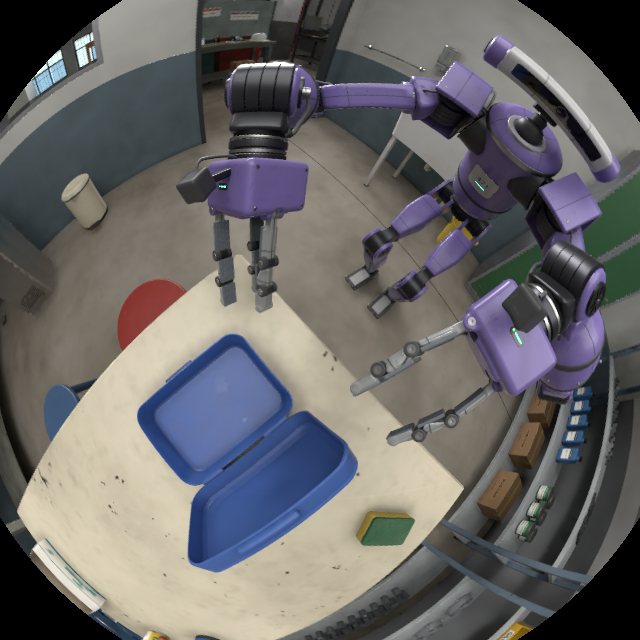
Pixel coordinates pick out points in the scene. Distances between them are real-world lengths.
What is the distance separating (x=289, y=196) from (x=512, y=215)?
75.62 inches

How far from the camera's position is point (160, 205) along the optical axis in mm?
1131

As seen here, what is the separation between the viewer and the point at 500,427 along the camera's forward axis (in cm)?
126.4

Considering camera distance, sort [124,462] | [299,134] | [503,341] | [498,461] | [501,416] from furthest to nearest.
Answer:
[299,134]
[501,416]
[498,461]
[124,462]
[503,341]

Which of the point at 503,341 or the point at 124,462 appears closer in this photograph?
the point at 503,341

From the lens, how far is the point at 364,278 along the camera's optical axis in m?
1.249

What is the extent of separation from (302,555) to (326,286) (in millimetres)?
1155

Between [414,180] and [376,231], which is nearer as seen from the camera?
[376,231]

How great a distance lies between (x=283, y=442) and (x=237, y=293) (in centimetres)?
23.9

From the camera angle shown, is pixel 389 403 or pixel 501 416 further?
pixel 501 416

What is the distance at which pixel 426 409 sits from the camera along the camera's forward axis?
1.163 metres

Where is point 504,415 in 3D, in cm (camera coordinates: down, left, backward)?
(78.2, -151.1, -130.3)

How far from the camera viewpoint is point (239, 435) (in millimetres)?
290

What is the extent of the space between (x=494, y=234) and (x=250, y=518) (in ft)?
7.096

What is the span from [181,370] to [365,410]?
287mm

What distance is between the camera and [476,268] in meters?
1.612

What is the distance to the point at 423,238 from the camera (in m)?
1.546

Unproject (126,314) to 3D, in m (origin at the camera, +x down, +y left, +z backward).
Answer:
(-0.018, 0.620, -0.540)

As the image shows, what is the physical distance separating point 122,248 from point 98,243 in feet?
0.912

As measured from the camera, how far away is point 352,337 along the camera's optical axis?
1.180 metres

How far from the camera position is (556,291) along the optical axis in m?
0.121

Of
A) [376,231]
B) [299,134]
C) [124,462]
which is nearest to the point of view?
[124,462]

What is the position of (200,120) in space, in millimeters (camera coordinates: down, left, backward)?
(-1609, 963, -1135)
